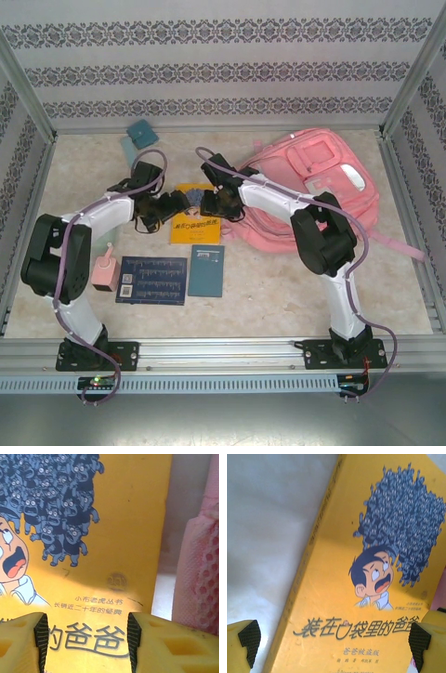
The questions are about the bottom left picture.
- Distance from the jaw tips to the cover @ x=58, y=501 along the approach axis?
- 3.9 cm.
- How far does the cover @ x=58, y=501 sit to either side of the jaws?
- 1.4 cm to the left.
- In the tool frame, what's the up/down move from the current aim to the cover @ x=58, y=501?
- 4.0 cm up.
